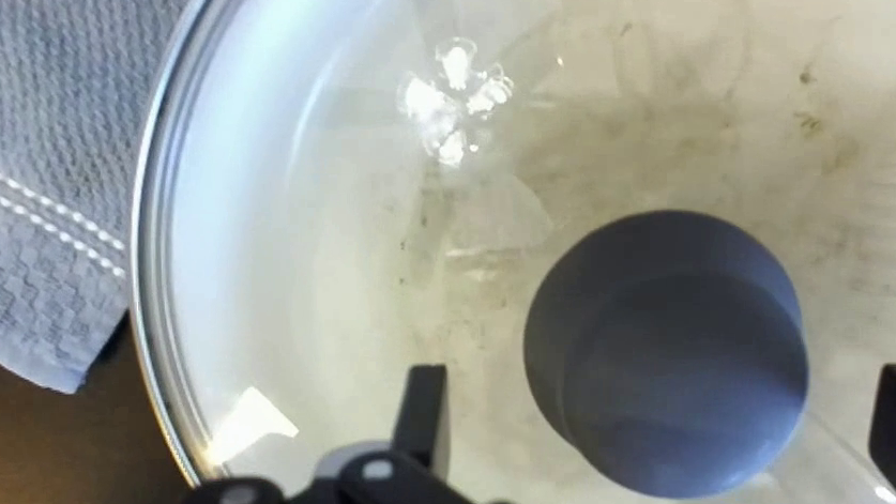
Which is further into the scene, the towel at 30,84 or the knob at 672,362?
The towel.
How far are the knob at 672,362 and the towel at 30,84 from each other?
23.1 centimetres.
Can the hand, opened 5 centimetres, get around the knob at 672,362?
No.
